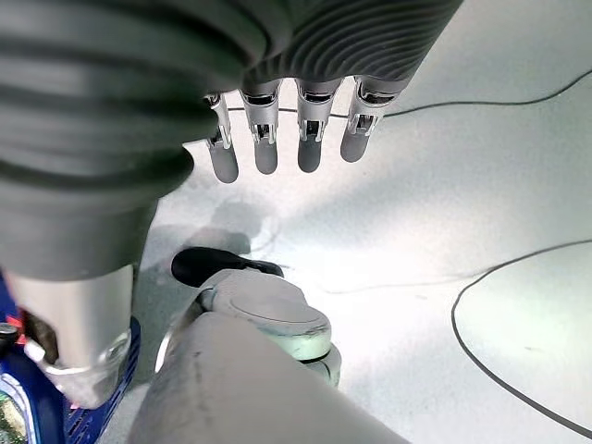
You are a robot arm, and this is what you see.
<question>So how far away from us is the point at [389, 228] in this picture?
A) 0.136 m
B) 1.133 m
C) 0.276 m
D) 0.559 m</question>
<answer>D</answer>
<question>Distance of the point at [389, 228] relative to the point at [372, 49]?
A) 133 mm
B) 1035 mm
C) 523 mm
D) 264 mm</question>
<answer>C</answer>
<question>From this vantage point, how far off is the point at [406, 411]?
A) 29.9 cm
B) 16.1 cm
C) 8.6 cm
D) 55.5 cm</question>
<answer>D</answer>
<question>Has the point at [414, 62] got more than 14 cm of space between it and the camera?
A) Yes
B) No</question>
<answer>B</answer>
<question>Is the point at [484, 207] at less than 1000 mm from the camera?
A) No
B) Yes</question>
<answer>B</answer>
